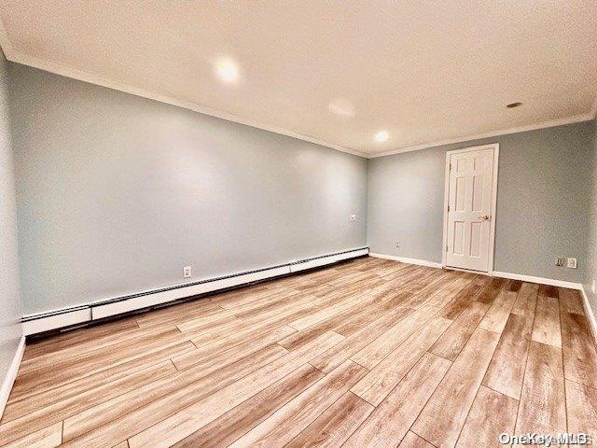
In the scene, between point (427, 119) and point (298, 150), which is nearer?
point (427, 119)

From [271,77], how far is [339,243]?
3.30m

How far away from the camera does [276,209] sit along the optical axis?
3627mm

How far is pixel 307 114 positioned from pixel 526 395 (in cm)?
322

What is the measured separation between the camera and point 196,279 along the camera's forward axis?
284 cm

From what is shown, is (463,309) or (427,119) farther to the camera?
(427,119)

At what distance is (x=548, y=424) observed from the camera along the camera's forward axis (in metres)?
1.16

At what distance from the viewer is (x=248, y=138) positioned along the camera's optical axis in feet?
10.7

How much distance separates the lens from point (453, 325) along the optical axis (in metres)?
2.17

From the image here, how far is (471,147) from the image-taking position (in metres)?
3.91

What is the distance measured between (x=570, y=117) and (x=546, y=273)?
2.13 m

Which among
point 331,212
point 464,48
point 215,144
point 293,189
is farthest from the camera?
point 331,212

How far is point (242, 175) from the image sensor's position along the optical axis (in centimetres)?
320

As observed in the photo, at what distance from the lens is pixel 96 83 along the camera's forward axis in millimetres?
2178

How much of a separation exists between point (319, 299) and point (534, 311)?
2.27 m

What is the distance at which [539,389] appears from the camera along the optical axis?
139 centimetres

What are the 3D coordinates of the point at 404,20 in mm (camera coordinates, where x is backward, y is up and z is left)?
(-1499, 1313, -682)

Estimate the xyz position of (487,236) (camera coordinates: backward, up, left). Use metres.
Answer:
(-3.79, -0.21, -3.08)

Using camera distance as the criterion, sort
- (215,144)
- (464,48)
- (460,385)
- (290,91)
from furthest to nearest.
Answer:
(215,144) → (290,91) → (464,48) → (460,385)

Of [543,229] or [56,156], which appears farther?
[543,229]

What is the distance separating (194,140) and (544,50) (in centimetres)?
329

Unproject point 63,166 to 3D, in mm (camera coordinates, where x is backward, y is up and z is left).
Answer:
(-2049, 505, 2066)

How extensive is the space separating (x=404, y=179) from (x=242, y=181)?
3.31 m
